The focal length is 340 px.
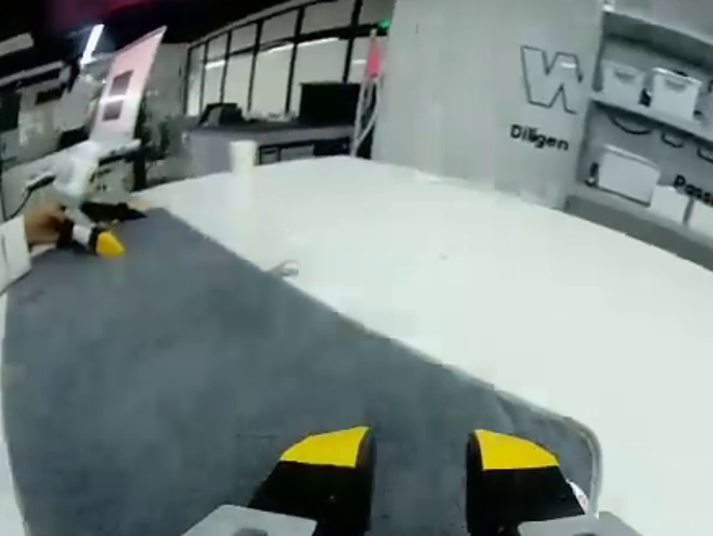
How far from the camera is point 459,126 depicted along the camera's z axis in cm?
248.7

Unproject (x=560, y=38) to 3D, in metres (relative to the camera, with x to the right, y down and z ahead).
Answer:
(1.382, -1.684, 1.762)

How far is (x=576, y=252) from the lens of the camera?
1.753ft

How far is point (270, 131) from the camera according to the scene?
7.268 ft

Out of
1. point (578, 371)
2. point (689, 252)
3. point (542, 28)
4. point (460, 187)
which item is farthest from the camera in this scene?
point (542, 28)

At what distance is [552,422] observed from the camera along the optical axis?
0.205 m

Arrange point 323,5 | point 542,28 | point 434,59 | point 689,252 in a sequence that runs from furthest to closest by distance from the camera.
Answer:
point 323,5
point 434,59
point 542,28
point 689,252

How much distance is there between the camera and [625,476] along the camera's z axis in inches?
5.97

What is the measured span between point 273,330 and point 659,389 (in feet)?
1.230

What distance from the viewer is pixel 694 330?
0.307 m

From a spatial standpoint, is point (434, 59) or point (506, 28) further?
point (434, 59)

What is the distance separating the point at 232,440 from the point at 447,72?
2.837 m

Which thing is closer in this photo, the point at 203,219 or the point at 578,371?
the point at 578,371

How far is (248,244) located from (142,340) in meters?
0.226

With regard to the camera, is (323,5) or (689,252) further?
(323,5)

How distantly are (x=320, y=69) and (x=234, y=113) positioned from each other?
5.157 feet

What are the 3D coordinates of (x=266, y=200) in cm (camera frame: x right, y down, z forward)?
(-18.0, -13.3, 66.4)

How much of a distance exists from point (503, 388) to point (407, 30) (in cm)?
297.5

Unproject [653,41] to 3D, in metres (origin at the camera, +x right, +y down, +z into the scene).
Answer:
(1.736, -1.443, 1.174)

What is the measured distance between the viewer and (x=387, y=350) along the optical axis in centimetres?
28.3

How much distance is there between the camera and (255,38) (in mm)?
4390

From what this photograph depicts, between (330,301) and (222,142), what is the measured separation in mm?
2274

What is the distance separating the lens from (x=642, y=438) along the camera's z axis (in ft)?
0.581
